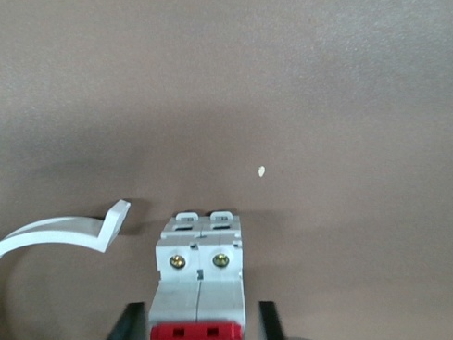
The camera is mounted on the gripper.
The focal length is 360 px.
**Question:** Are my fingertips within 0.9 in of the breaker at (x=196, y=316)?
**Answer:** no

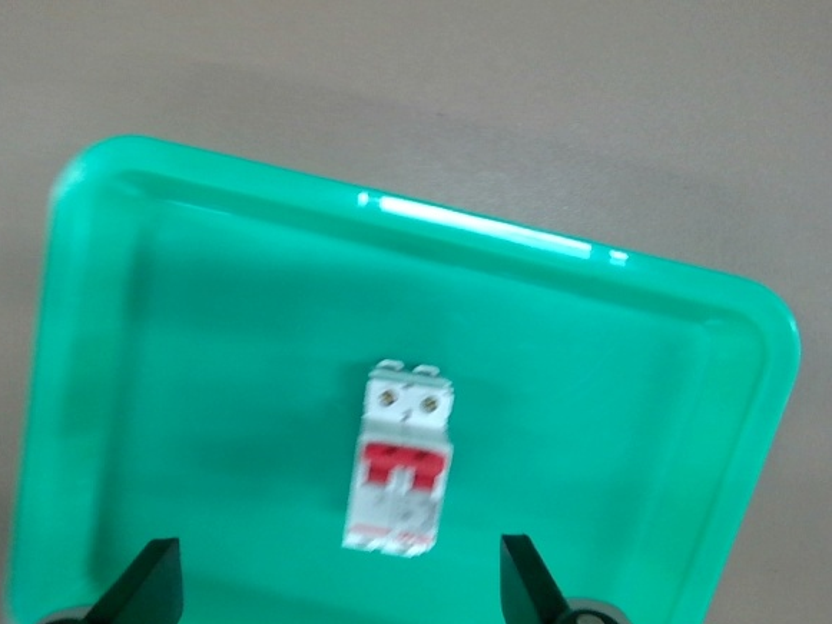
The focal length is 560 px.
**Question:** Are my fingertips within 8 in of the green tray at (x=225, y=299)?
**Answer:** yes

